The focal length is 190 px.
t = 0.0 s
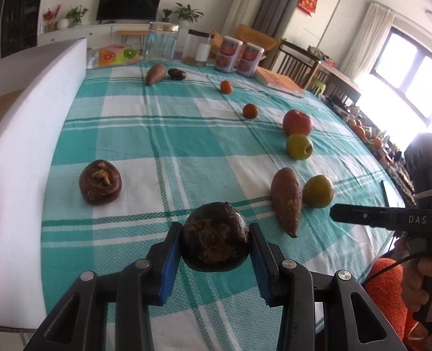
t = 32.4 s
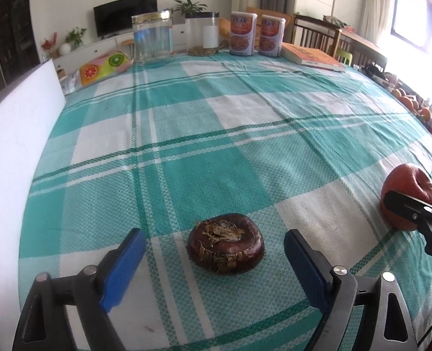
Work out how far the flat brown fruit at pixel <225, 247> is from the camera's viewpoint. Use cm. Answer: 9.6 cm
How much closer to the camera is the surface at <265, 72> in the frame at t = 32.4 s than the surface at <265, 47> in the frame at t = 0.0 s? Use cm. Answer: 159.7 cm
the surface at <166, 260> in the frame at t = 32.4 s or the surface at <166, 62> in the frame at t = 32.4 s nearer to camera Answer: The surface at <166, 260> in the frame at t = 32.4 s
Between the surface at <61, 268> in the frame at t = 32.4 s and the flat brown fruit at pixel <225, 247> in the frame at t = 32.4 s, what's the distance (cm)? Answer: 12.7 cm
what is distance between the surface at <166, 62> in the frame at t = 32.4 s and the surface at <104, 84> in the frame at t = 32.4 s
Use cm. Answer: 14.6 cm
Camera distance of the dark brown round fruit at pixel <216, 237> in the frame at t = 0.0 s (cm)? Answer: 10.0 cm
